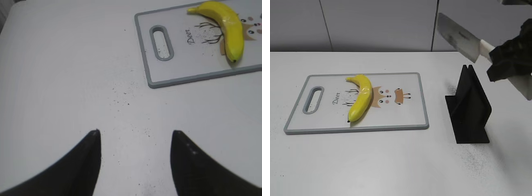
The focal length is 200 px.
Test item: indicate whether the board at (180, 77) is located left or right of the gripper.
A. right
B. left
A
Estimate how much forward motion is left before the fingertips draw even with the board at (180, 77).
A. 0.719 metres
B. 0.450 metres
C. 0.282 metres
C
